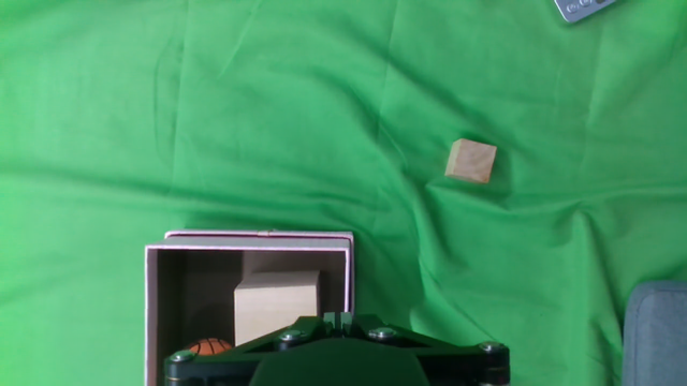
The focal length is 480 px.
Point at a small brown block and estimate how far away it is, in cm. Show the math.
Pixel: (473, 154)
Edges: (449, 155), (492, 166)
Size in the image = sqrt((492 - 449)^2 + (166 - 155)^2) = 44 px
Real size ≈ 3.6 cm
Distance from the camera = focal length * real size / size in the image = 480 * 3.6 / 44 = 39.3 cm
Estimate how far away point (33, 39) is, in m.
0.423
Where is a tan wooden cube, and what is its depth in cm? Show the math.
Pixel: (275, 295)
Edges: (234, 309), (317, 306)
Size in the image = sqrt((317 - 234)^2 + (309 - 306)^2) = 83 px
Real size ≈ 6.2 cm
Distance from the camera = focal length * real size / size in the image = 480 * 6.2 / 83 = 35.9 cm
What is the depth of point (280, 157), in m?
0.424
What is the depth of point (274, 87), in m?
0.425
